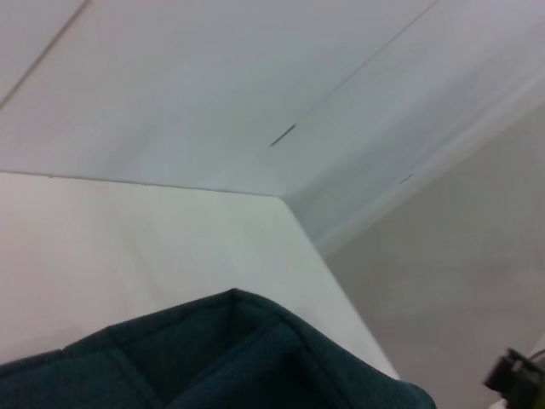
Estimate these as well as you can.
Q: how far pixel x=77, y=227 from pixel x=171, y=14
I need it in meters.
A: 0.214 meters
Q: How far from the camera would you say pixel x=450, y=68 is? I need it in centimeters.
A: 79.5 centimeters
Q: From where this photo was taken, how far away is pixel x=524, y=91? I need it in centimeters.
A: 118.4 centimeters
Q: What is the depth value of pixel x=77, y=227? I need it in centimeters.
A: 47.8 centimeters
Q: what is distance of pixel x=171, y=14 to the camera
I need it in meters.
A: 0.383 meters
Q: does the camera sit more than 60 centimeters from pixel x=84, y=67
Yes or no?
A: no
